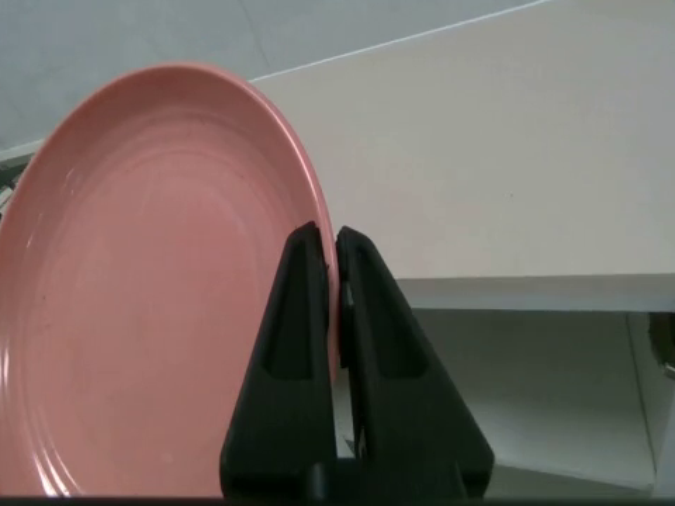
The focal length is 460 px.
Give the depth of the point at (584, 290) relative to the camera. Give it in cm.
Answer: 34.0 cm
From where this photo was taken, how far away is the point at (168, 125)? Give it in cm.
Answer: 15.5 cm
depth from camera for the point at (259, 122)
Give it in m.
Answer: 0.133 m
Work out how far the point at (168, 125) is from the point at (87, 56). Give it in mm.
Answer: 1056 mm
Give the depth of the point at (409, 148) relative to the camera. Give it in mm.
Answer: 530 mm
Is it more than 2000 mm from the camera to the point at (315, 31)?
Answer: no
